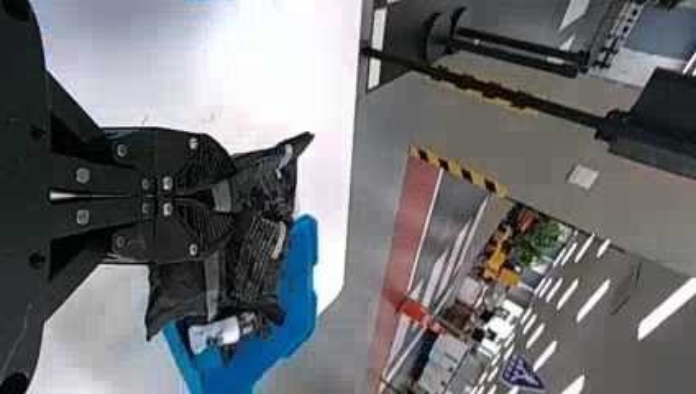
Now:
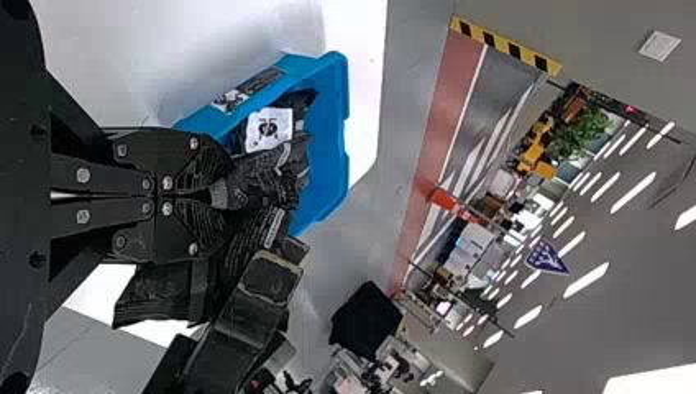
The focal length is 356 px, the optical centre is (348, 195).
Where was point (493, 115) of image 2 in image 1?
[455, 225]
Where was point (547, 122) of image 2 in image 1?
[505, 231]
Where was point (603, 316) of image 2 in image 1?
out of view
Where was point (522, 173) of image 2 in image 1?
[488, 280]
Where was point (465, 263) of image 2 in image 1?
[440, 379]
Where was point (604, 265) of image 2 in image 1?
[581, 378]
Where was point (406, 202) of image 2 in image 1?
[375, 314]
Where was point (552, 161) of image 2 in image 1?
[515, 267]
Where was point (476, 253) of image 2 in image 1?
[451, 367]
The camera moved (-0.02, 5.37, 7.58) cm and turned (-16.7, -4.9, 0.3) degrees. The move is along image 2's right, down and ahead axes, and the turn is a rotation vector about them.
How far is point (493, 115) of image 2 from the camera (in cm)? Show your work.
Same point in image 1: (455, 225)
Lens distortion: small
Without the rotation = (455, 225) rotated by (16.7, 4.9, -0.3) degrees = (492, 119)
Parallax in y = 119 − 115 = 4 px, too small to triangulate
Depth by eye ≈ 523.3 cm
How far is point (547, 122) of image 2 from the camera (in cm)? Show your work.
Same point in image 1: (505, 231)
Lens distortion: small
Without the rotation = (505, 231) rotated by (16.7, 4.9, -0.3) degrees = (545, 125)
Parallax in y = 125 − 122 = 3 px, too small to triangulate
Depth by eye ≈ 906.9 cm
